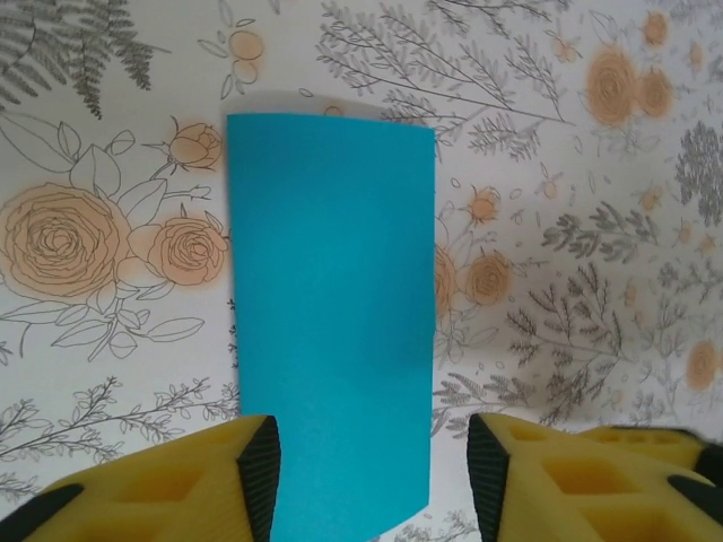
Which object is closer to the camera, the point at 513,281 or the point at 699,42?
the point at 513,281

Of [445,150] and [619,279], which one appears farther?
[619,279]

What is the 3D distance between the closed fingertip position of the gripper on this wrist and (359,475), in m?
0.13

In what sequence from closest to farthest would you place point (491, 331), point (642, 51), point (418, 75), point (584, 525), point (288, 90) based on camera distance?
1. point (584, 525)
2. point (288, 90)
3. point (418, 75)
4. point (491, 331)
5. point (642, 51)

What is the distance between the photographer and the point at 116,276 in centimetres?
15.9

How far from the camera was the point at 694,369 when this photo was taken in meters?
0.33

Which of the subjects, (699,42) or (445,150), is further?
(699,42)

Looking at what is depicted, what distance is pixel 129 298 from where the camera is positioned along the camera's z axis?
162mm

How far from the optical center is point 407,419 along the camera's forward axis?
0.22m

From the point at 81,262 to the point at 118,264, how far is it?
11 millimetres

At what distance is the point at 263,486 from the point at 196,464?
2.0cm

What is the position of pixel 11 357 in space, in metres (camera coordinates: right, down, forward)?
(-0.120, 0.029, 0.148)

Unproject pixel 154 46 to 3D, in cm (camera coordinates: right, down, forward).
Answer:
(-7.7, -8.2, 15.8)

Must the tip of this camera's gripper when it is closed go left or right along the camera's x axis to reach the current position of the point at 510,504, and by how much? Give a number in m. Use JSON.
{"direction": "right", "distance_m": 0.022}

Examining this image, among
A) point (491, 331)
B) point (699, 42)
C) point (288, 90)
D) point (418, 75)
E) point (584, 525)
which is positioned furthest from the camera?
point (699, 42)

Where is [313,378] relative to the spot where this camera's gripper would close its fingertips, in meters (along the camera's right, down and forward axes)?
(-0.024, 0.012, 0.099)

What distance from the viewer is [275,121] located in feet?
0.58

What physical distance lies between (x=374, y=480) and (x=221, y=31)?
0.677 feet

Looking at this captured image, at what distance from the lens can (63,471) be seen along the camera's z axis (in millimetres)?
157

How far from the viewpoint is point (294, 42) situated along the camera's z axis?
179mm

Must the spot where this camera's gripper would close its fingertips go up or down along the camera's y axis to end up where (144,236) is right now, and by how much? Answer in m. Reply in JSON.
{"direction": "up", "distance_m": 0.047}

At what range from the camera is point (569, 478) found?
71mm

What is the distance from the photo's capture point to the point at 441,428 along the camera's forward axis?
0.749ft

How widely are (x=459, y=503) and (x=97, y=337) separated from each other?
19.7 centimetres

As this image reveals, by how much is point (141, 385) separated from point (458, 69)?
0.20 m

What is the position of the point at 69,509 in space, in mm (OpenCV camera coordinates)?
(-39, 32, 58)

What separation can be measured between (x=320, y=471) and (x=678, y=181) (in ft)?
0.97
